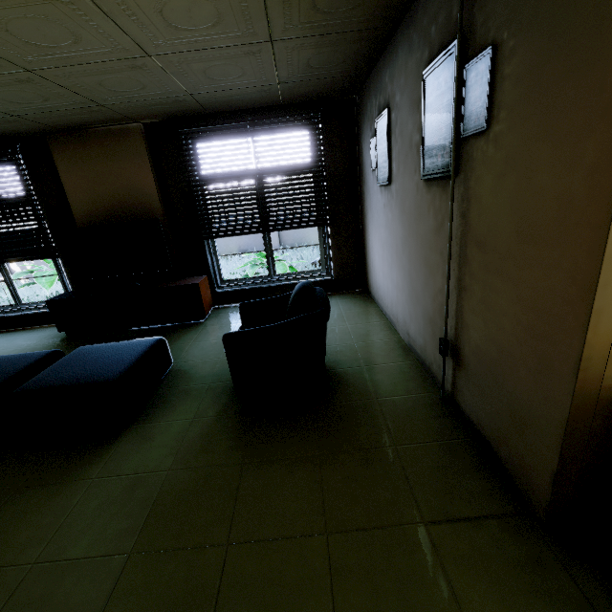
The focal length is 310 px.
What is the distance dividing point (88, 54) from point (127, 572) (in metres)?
3.45

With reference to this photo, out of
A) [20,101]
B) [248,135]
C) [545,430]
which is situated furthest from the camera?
[248,135]

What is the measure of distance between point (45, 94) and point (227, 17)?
7.17ft

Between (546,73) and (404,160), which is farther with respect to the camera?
(404,160)

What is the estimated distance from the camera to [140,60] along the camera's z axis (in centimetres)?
256

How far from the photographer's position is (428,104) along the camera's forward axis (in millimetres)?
2090

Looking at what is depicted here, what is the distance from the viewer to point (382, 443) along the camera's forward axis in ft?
6.69

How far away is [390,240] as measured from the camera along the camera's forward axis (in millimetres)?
3422

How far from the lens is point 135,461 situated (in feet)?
6.98

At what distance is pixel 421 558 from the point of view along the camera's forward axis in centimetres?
139

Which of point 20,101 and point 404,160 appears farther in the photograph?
point 20,101

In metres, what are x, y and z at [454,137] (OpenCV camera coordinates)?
(0.86, -0.97, 1.76)

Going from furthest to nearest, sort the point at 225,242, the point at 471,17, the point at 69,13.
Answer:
the point at 225,242 → the point at 69,13 → the point at 471,17

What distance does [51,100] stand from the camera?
10.4 feet

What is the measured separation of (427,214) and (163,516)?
8.67ft

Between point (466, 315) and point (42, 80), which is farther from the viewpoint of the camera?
point (42, 80)

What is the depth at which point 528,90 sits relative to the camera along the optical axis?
1.25 meters

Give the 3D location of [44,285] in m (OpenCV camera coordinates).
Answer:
(-6.33, -0.50, 7.41)

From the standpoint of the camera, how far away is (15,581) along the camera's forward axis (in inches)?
58.5

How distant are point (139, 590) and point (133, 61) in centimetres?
360

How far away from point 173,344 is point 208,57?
306 cm

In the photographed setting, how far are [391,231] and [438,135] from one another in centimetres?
138

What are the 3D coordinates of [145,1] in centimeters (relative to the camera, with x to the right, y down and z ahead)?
(-97, -185, 185)
